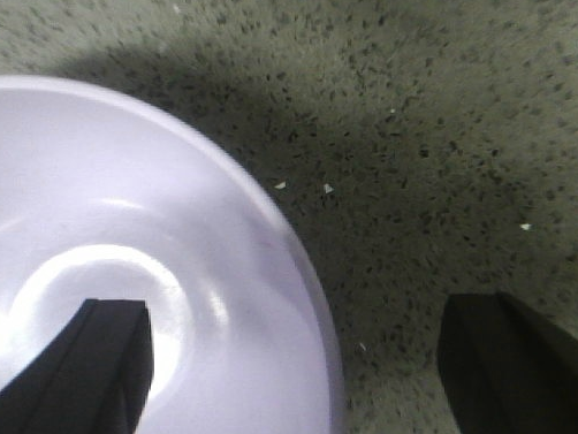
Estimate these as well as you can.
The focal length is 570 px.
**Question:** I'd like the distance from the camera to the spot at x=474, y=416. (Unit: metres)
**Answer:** 0.093 meters

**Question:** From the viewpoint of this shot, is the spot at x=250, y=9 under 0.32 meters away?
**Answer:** Yes

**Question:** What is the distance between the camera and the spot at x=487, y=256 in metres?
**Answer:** 0.169 meters

